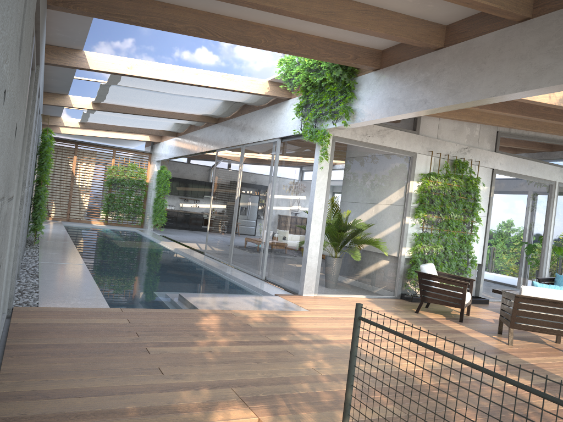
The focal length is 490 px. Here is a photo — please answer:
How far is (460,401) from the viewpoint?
12.5ft

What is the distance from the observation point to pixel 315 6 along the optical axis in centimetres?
486

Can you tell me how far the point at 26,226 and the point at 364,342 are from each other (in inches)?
244

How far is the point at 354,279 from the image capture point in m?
8.38

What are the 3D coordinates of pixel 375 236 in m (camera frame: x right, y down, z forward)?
(1.64, 0.45, 8.53)

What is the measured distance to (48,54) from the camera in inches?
284

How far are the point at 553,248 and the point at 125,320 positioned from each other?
9.46m

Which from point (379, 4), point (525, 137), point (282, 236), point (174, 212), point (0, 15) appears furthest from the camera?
point (174, 212)

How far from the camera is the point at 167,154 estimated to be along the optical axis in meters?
17.4

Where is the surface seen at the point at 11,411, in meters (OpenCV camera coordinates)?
(-1.54, 1.15, 2.79)

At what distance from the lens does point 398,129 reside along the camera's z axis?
8.58 metres

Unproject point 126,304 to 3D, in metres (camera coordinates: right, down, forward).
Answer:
(-1.98, 1.19, 6.23)

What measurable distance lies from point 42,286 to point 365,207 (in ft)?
16.8

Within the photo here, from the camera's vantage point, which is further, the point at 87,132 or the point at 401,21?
the point at 87,132

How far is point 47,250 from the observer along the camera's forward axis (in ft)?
32.3

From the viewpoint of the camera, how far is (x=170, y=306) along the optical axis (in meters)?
6.40

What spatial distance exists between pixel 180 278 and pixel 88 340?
444cm

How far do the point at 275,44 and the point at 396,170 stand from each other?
12.0 ft

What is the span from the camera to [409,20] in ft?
17.7

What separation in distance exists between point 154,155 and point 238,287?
12.2 meters

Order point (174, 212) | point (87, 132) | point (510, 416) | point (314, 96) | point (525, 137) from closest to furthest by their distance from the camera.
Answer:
point (510, 416) < point (314, 96) < point (525, 137) < point (87, 132) < point (174, 212)

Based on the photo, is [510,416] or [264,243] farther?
[264,243]

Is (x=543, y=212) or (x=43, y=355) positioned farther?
(x=543, y=212)
